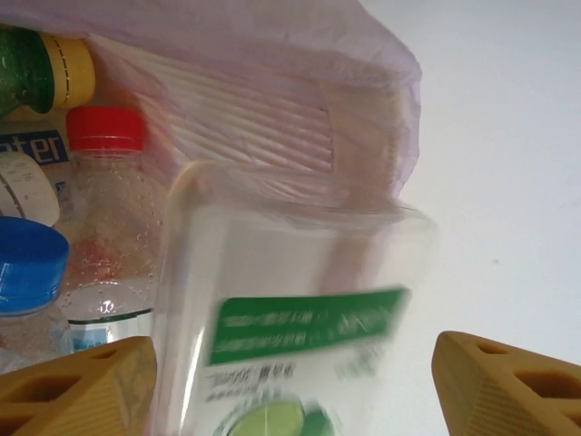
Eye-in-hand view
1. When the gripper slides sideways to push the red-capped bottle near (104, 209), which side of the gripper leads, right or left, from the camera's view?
Left
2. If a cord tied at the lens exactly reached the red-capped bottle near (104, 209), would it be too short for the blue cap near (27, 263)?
No
